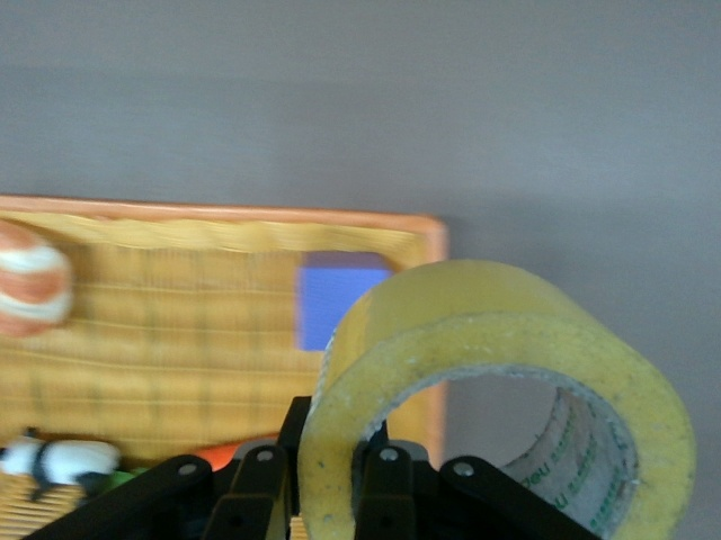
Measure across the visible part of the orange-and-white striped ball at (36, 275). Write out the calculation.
Actual size ≈ 7.3 cm
Edges: (36, 235), (36, 332)
Size in the image = 332 - 235 = 97 px
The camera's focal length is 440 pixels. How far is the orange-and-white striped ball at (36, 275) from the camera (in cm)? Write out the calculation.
Depth = focal length · actual size / size in the image = 440 · 7.3 / 97 = 33.1 cm
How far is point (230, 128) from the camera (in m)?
0.337
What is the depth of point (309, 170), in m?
0.346
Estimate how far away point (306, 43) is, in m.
0.328
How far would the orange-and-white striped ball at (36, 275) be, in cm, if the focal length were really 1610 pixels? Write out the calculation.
Depth = focal length · actual size / size in the image = 1610 · 7.3 / 97 = 121.2 cm
